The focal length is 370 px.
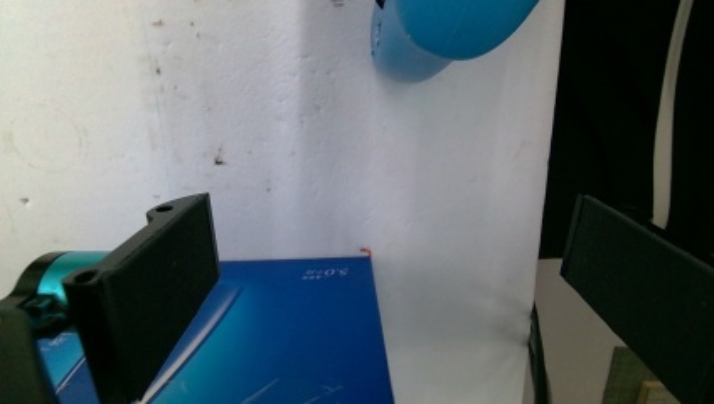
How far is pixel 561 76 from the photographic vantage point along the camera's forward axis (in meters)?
0.337

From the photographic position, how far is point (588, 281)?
0.299ft

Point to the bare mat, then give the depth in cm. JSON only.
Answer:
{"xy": [295, 127], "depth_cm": 27.5}

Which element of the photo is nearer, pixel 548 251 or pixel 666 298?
pixel 666 298

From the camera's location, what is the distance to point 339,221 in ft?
0.962

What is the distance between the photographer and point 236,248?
296mm

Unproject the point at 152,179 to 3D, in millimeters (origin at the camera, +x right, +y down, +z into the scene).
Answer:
(-157, -17, 281)

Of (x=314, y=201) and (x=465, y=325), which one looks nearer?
(x=314, y=201)

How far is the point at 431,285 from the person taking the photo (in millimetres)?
309

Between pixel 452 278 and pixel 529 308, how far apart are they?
0.077 meters

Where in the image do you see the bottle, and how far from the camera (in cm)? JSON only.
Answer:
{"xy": [438, 32], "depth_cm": 12.3}

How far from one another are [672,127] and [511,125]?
0.612 feet

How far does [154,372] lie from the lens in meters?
0.071

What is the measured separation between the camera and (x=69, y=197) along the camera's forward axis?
0.927 feet

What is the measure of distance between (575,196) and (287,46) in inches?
11.86

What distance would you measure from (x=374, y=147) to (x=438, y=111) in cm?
5.5

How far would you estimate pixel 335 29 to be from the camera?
0.259m

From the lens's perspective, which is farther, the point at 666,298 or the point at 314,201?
the point at 314,201

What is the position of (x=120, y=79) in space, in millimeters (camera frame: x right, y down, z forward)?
(-171, -88, 263)
